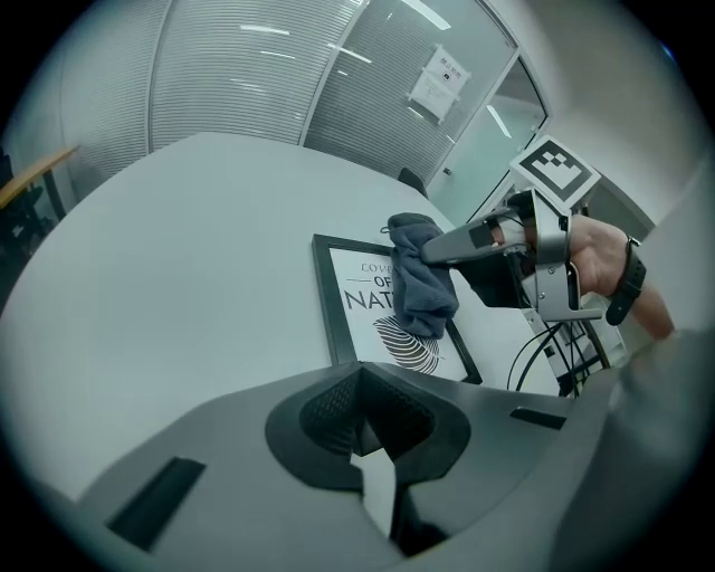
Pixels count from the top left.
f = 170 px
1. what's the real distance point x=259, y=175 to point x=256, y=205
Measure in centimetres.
about 11.9 centimeters
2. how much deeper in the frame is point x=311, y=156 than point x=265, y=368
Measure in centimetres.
about 36.3 centimeters
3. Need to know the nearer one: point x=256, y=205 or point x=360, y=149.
point x=256, y=205
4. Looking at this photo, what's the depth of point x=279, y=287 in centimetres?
about 13.8 centimeters
